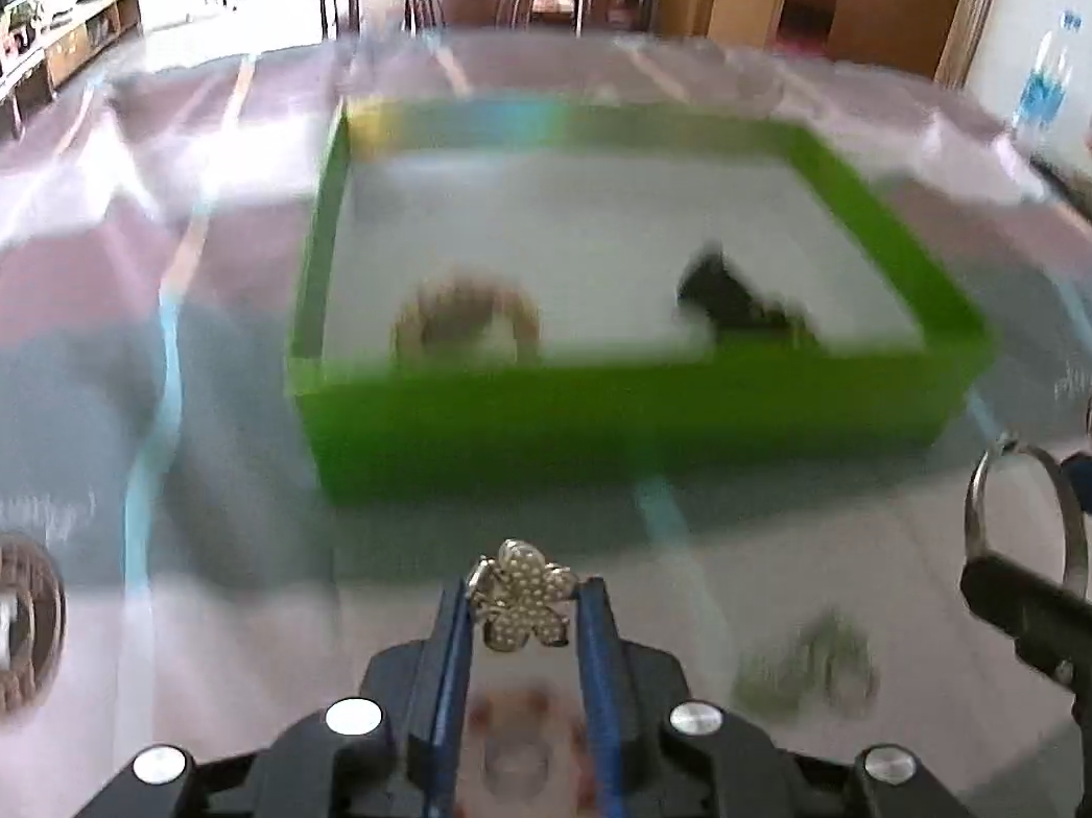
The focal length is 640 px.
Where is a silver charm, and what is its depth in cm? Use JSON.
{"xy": [517, 588], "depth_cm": 12.0}
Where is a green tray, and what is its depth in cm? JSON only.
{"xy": [383, 428], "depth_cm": 19.9}
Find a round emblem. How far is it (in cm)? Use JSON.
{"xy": [0, 611], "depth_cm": 18.7}
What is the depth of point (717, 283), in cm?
29.2
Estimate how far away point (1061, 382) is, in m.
0.312
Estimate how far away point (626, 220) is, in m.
0.356
